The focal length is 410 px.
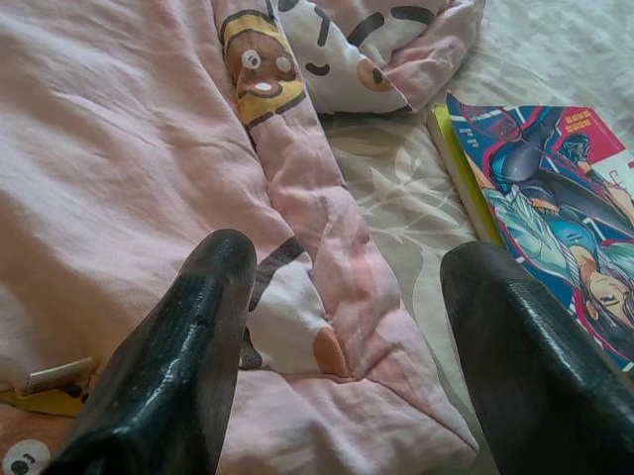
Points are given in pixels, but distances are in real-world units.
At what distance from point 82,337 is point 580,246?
10.38 inches

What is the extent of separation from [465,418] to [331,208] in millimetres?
121

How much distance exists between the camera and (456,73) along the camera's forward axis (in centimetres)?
34.6

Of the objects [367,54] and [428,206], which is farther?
[367,54]

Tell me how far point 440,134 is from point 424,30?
3.74 inches

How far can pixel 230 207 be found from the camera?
19.6cm

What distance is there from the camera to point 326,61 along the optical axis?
26.2 centimetres

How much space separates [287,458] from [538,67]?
40.3cm

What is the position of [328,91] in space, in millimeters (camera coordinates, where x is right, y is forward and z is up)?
(6, 265, 97)

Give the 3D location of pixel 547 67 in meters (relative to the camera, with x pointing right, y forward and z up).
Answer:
(0.220, 0.381, 0.163)

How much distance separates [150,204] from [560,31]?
46.4 centimetres

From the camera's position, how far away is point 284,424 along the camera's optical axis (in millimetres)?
149

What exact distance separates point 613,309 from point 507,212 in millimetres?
77

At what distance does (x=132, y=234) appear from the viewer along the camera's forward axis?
0.546ft

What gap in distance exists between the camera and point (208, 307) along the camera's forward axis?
0.07 metres

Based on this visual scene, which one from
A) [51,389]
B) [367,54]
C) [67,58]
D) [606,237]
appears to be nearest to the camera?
[51,389]

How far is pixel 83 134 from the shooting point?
0.18 m

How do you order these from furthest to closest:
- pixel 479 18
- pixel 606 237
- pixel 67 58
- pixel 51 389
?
pixel 479 18 → pixel 606 237 → pixel 67 58 → pixel 51 389

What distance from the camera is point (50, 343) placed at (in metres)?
0.14

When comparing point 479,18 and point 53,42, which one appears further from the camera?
point 479,18

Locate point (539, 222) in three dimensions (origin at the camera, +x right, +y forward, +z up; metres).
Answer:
(0.137, 0.247, 0.010)

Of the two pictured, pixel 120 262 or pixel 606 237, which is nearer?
pixel 120 262

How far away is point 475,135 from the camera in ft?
0.93
